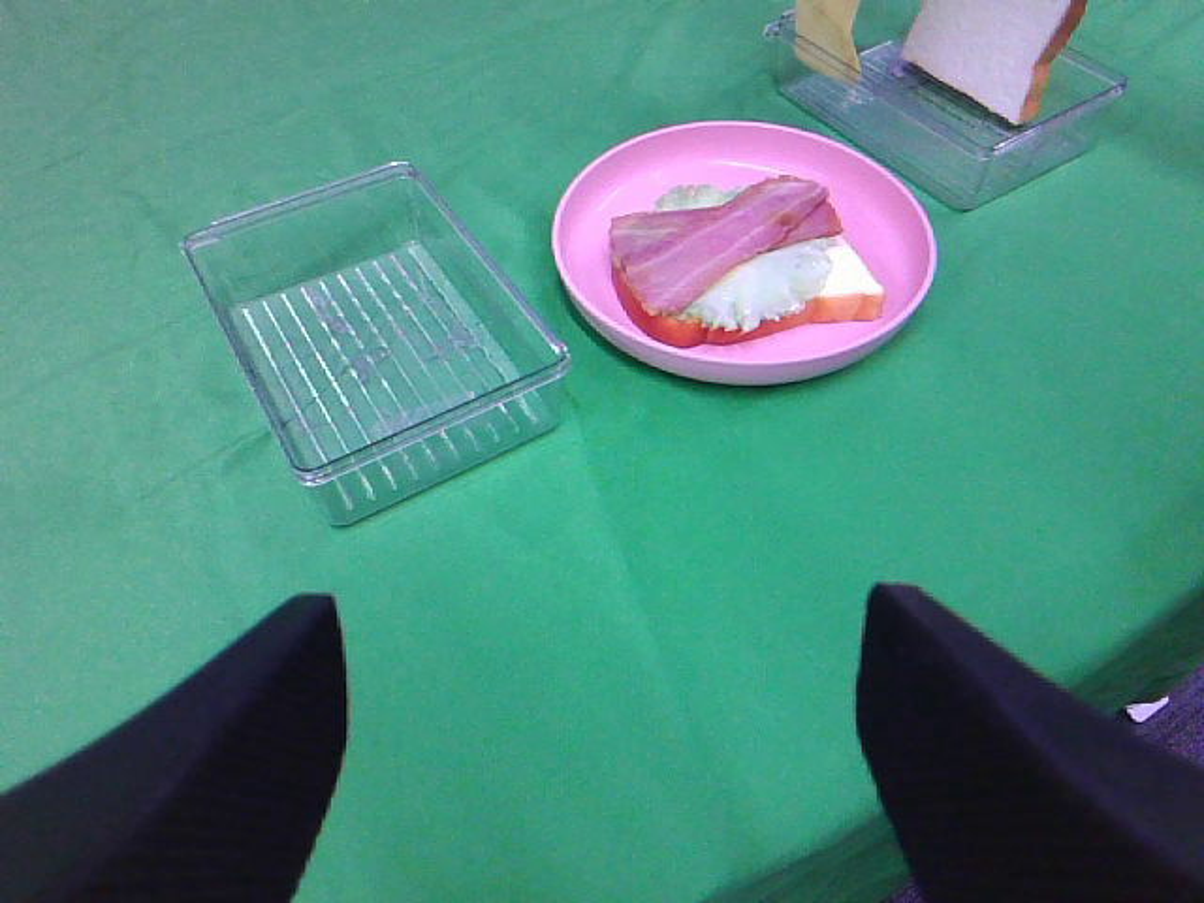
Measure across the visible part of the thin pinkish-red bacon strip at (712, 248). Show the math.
Real size ~ 12.9 cm
Edges: (616, 273), (837, 217)
Apparent size = sqrt((837 - 616)**2 + (273 - 217)**2) = 228 px
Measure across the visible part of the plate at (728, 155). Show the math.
Real size ~ 20.7 cm
Edges: (554, 253), (935, 253)
Apparent size = 935 - 554 = 381 px
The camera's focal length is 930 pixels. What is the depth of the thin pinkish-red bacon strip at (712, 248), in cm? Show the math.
Distance = focal length * real size / apparent size = 930 * 12.9 / 228 = 52.6 cm
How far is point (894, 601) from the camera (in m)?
0.110
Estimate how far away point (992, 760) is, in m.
0.087
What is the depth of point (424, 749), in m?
0.361
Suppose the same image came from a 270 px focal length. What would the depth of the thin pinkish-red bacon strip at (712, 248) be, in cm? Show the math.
Distance = focal length * real size / apparent size = 270 * 12.9 / 228 = 15.3 cm
